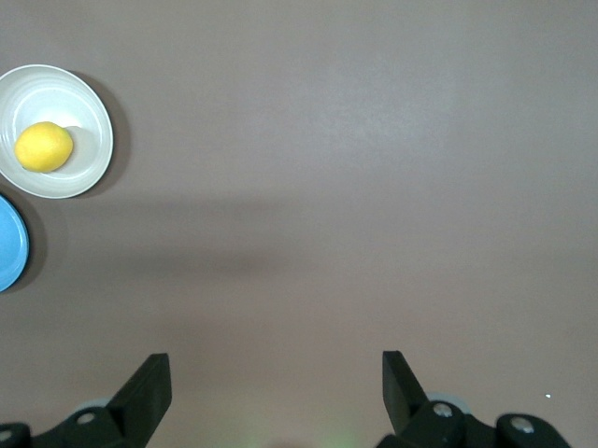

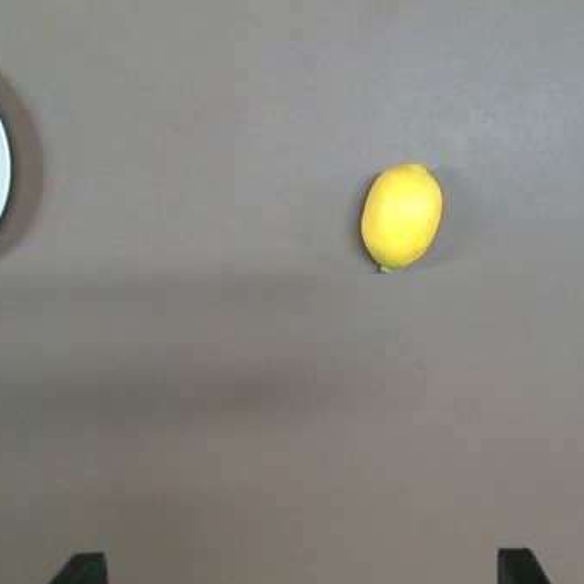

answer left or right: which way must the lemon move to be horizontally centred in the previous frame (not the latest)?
right
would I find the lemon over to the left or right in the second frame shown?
right
